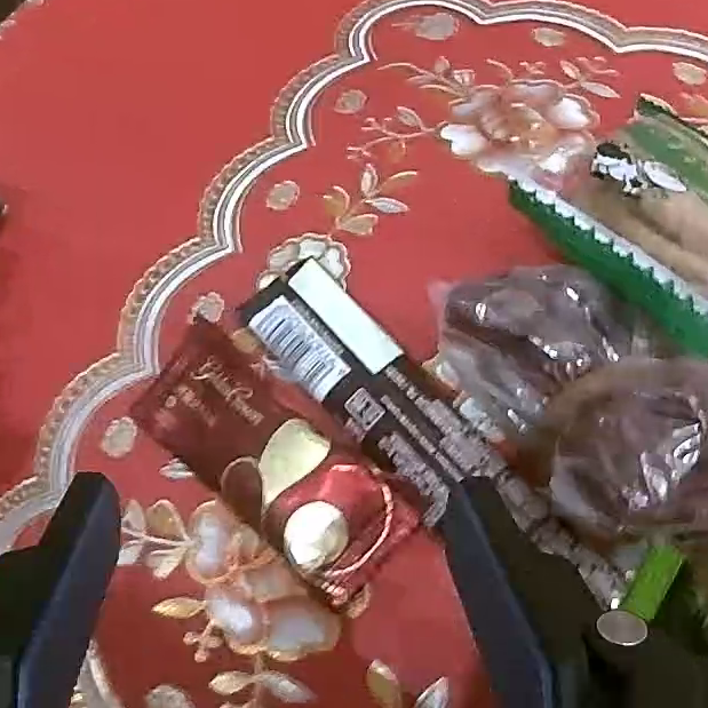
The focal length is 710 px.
<question>Measure the width of the brown packet at (215, 408) from the image.</question>
<answer>approximately 30 mm</answer>
<question>Let me know the depth of the brown packet at (215, 408).</question>
<answer>approximately 188 mm</answer>
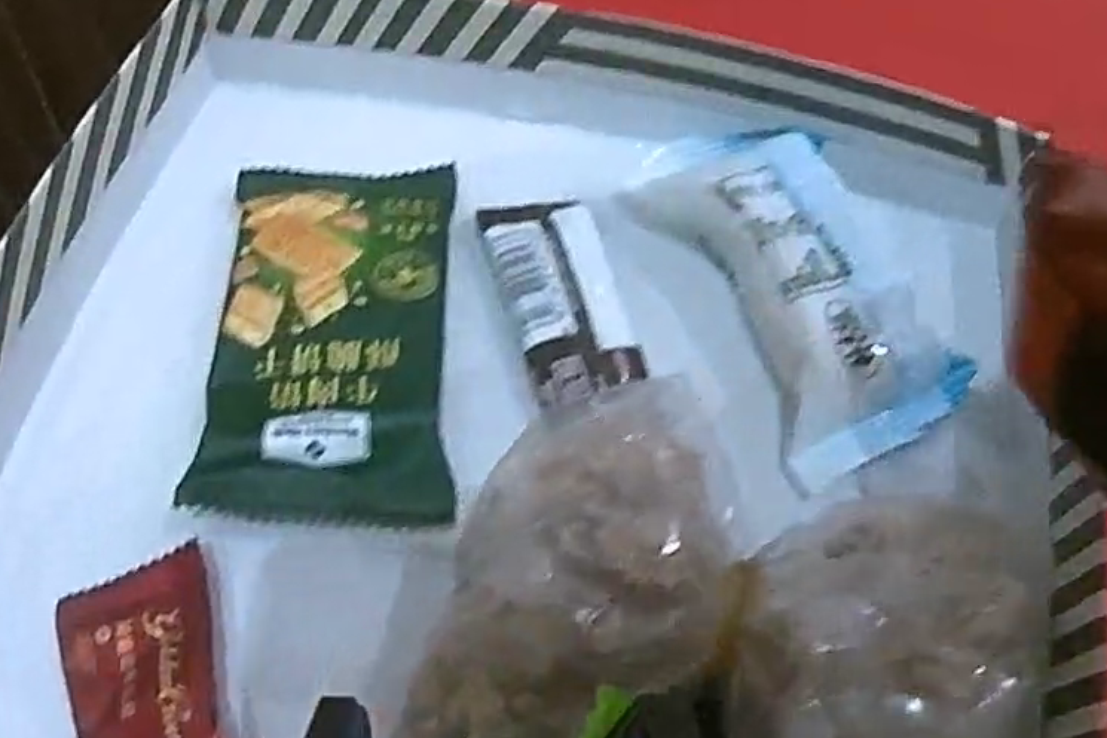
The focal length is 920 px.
<question>Measure the width of the green packet at (324, 380) from the image.</question>
<answer>approximately 48 mm</answer>
<question>Let me know the depth of the green packet at (324, 380).</question>
<answer>approximately 178 mm</answer>
